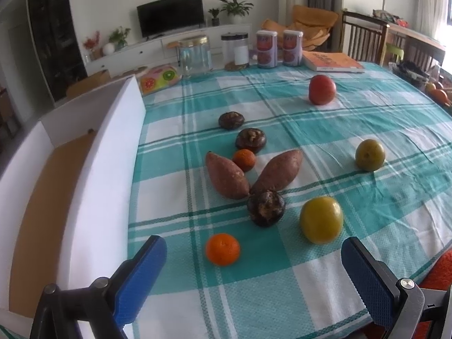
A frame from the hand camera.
Operator: Measuring in pixels up from the bottom edge of the photo, is the red apple at a greater height than the dark round fruit at <265, 206>?
Robot: Yes
Operator: Suppose the yellow-green fruit at <320, 220> were placed in the red apple's spot. Would it appear larger in the camera image than it does now?
Robot: No
Operator: Is the claim 'the yellow-green fruit at <320, 220> is nearer the camera than the red apple' false?
Robot: No
Operator: After a top-bottom mirror of this image, would the yellow-green fruit at <320, 220> sit in the left or right half?
Robot: Right
